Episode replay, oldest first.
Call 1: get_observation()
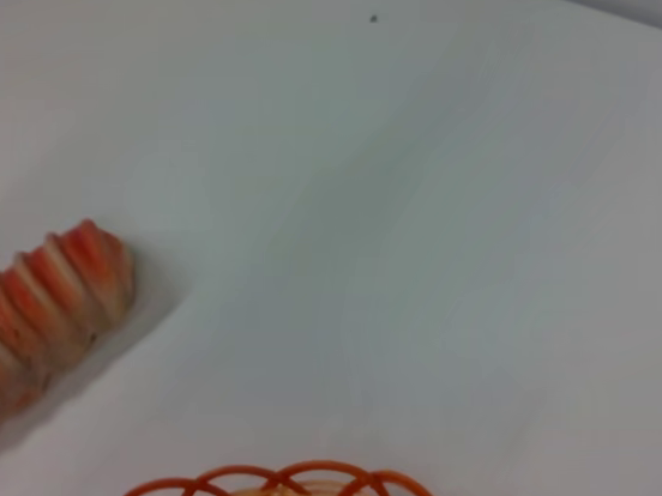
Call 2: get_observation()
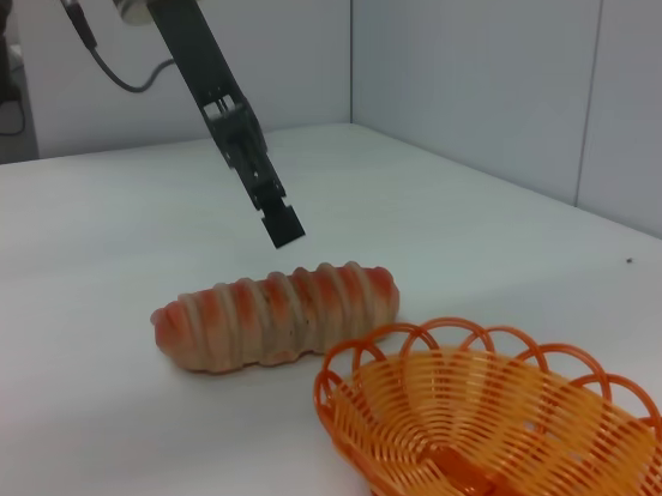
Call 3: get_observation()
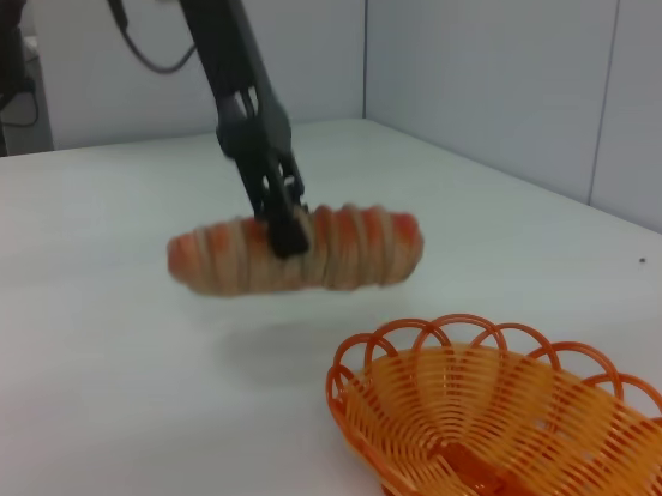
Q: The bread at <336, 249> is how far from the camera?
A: Estimated at 393mm.
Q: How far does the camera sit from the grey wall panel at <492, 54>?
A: 758mm from the camera.
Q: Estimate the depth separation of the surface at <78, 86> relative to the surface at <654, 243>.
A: My estimate is 282mm.
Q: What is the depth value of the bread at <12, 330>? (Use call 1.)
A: The bread at <12, 330> sits about 337mm away.
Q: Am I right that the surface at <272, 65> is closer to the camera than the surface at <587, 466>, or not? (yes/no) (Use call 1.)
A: No.
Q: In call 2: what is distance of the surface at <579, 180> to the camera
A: The depth is 667mm.
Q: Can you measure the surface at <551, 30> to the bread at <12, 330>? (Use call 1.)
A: Around 318mm.
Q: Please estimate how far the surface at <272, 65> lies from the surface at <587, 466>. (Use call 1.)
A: Just about 289mm.
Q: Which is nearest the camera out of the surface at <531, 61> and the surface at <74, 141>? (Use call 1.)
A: The surface at <531, 61>, by the look of it.
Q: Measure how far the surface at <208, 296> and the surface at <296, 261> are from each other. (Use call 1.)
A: roughly 48mm
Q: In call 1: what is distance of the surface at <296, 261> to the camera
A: It's about 363mm away.
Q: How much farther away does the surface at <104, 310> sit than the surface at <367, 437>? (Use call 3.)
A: 164mm farther.
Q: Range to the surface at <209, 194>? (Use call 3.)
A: It's 708mm away.
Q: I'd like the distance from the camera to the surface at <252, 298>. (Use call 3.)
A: Its depth is about 493mm.
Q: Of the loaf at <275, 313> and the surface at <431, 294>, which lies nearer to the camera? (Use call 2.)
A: The loaf at <275, 313>, by the look of it.
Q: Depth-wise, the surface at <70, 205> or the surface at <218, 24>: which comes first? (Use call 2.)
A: The surface at <70, 205> sits closer.
